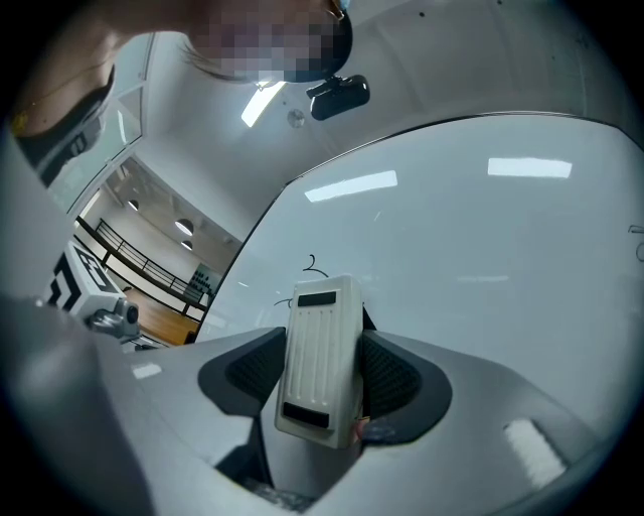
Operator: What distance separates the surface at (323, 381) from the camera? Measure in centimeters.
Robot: Approx. 7.2cm.
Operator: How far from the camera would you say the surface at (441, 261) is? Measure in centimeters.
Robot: Approx. 10.4cm.
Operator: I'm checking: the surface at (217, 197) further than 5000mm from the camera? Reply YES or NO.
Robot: NO.
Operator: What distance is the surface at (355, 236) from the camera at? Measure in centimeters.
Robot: Approx. 17.8cm.
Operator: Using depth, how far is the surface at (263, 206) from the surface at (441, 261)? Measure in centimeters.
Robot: Approx. 257.4cm.
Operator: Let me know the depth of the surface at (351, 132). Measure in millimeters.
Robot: Approx. 1343mm.
